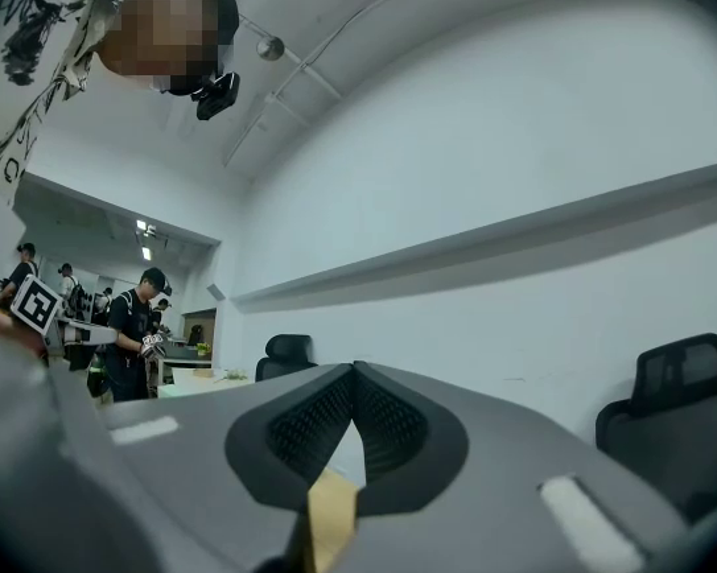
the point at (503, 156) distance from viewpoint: 52 centimeters.
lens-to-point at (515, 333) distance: 57 centimeters.
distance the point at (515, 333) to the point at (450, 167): 64 centimeters.
